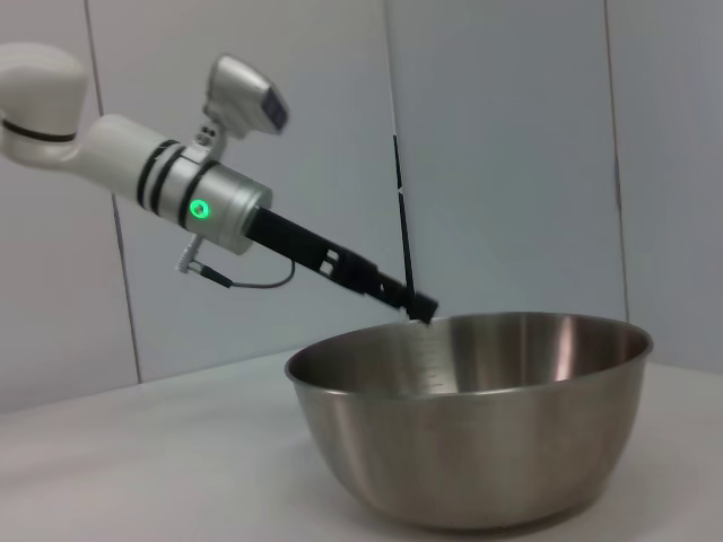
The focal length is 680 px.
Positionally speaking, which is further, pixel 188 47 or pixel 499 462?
pixel 188 47

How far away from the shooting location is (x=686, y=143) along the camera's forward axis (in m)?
0.609

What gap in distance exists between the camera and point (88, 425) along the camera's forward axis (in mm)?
672

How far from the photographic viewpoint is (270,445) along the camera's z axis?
557 millimetres

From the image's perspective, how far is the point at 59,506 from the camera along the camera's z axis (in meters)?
0.476

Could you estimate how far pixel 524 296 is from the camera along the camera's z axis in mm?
827

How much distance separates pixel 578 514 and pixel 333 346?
19.6 centimetres

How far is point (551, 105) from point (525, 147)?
0.061 meters

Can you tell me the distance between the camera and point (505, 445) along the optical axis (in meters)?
0.334

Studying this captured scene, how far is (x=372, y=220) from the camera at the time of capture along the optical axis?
995 millimetres

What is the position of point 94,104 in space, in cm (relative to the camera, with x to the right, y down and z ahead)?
(-31.4, -19.2, 78.8)

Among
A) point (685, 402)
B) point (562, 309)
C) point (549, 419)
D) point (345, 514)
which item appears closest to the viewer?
point (549, 419)

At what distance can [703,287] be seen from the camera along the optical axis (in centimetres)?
62.2

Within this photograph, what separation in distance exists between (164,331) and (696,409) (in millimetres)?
589

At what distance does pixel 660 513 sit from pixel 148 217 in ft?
2.114

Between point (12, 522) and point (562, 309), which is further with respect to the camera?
point (562, 309)

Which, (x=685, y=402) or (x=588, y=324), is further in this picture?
(x=685, y=402)

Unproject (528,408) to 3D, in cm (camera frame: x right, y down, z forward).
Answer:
(7.6, 6.5, 32.9)

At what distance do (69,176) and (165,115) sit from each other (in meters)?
0.133

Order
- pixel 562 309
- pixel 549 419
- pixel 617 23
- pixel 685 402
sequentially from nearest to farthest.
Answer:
pixel 549 419
pixel 685 402
pixel 617 23
pixel 562 309

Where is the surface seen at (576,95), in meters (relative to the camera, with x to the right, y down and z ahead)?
(0.211, -0.181, 0.703)

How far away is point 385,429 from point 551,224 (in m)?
0.483

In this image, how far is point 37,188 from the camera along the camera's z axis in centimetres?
76.1
